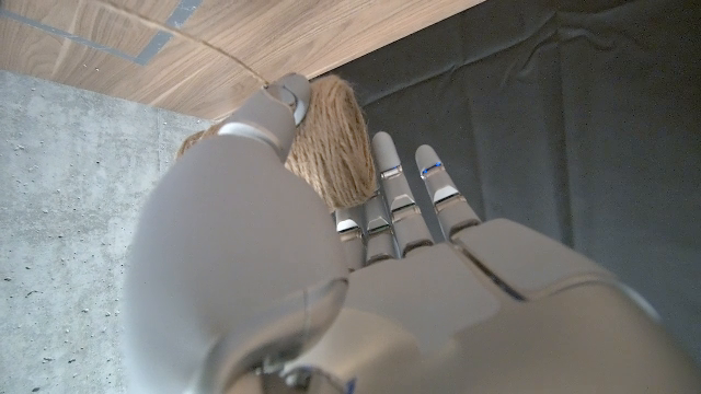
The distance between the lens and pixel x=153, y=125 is 67.8cm.
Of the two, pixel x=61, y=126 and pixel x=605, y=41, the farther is pixel x=61, y=126.
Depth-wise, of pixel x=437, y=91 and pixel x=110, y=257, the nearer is pixel x=437, y=91.
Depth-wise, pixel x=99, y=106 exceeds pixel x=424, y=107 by 18.4cm.
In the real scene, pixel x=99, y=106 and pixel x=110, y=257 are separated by 33.7cm, point to point.
